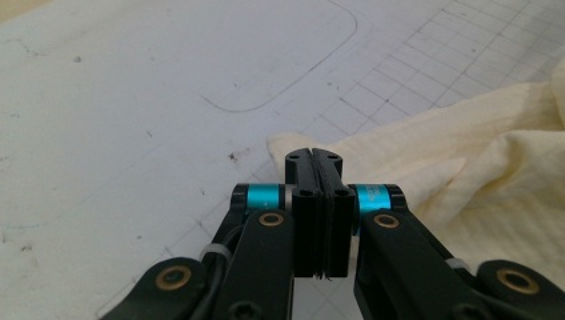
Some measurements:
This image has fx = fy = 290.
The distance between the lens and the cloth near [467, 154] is 14.7 centimeters.
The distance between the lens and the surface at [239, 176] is 16.6 centimeters.
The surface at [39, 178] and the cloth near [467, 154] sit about 23.8 centimeters from each other.
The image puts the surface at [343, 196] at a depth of 7.7 centimeters.
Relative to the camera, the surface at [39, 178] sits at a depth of 16.8 centimeters.
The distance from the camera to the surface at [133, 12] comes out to 24.9 centimeters.
